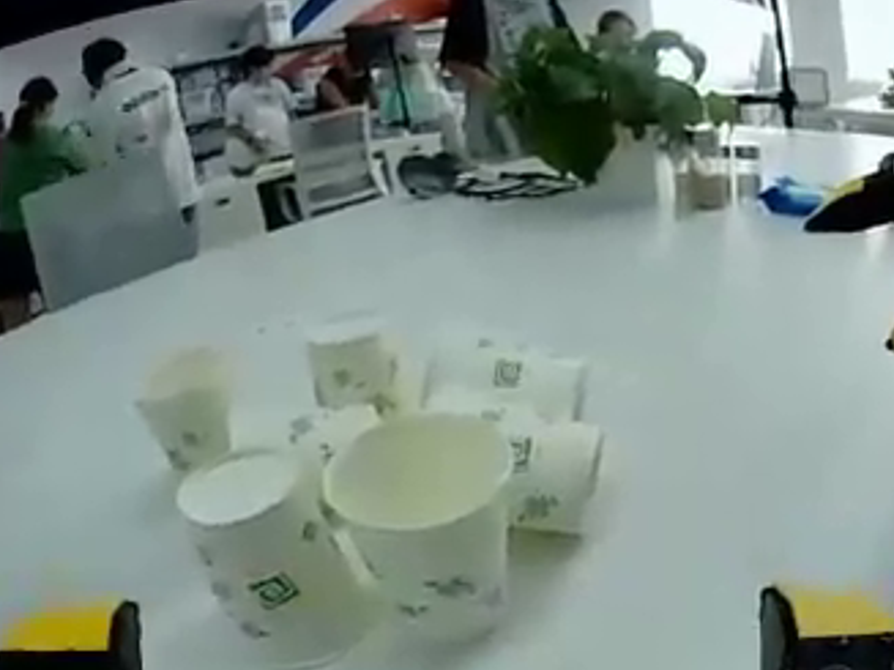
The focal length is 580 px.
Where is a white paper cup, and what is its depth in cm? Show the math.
Location: (419, 485)
Opposite edges: (345, 526), (507, 526)
Size in pixels = 507 - 345 = 162 px
True size: about 5.9 cm
Distance = focal length * true size / size in pixels = 580 * 5.9 / 162 = 21.1 cm
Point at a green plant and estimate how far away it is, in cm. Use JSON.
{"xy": [572, 94], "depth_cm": 76.7}
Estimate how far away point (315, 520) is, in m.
0.222
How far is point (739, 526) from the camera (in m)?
0.252
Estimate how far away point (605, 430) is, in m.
0.352
